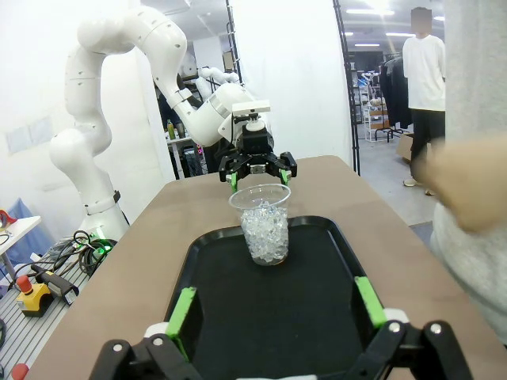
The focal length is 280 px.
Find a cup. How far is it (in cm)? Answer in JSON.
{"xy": [261, 205], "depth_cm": 39.3}
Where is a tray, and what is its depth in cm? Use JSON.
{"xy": [279, 321], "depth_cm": 32.2}
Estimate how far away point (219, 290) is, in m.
0.392
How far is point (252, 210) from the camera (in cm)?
39.8
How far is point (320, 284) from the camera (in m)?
0.369
